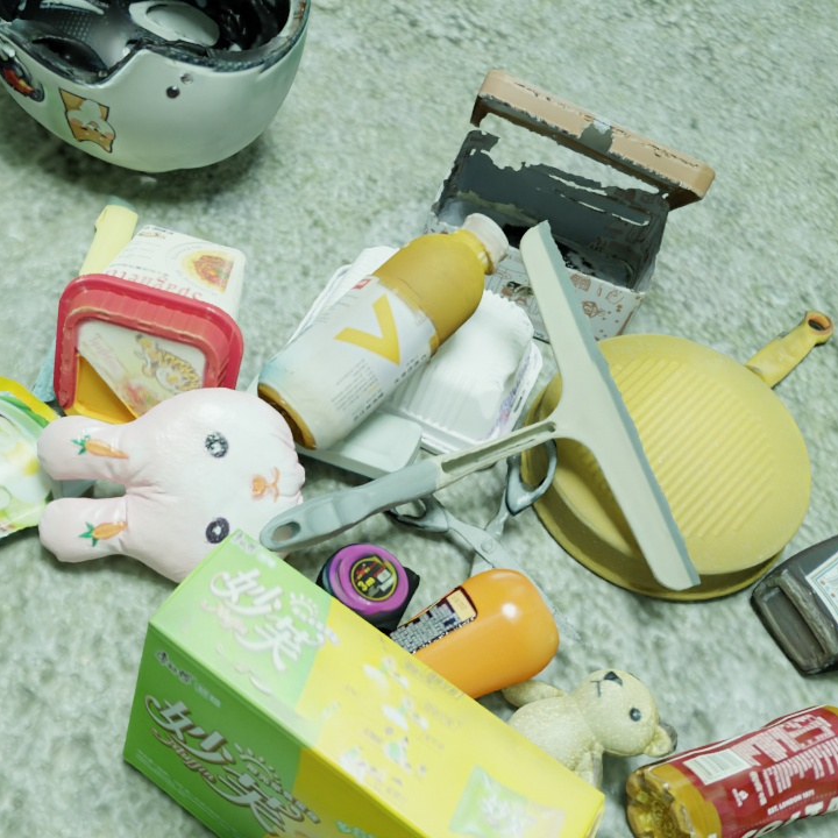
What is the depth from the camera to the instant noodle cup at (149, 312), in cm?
70.2
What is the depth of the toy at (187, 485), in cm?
63.8
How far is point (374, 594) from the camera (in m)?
0.627
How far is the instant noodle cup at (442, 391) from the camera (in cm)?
76.8
